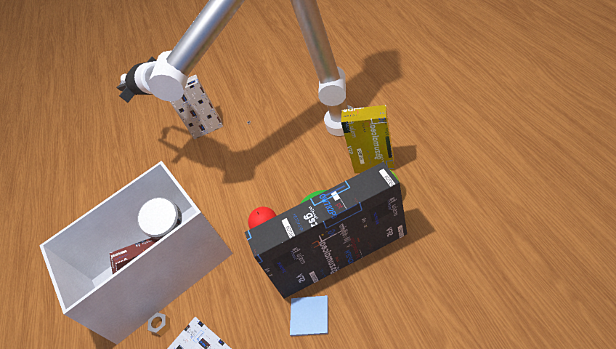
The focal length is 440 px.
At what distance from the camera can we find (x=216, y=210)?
1.089 meters

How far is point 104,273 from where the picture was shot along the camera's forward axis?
1050 millimetres

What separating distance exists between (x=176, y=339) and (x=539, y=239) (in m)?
0.727

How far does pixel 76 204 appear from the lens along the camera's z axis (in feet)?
4.028

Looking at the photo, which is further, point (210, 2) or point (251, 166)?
point (251, 166)

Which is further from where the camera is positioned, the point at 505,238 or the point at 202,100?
the point at 202,100

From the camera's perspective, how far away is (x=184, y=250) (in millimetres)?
899

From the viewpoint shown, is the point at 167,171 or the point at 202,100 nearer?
the point at 167,171

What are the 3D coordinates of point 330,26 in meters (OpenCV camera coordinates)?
(0.075, -0.487, 1.459)

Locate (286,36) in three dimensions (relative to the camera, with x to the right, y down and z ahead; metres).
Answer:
(-0.072, -0.462, 1.487)

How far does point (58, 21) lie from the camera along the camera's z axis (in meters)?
2.026

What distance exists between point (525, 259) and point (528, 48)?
2.045 feet

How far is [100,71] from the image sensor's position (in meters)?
1.649

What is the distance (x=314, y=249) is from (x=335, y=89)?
39.7 cm

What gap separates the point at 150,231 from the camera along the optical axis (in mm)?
898

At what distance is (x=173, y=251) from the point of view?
34.79 inches

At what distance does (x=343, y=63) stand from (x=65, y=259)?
35.13 inches
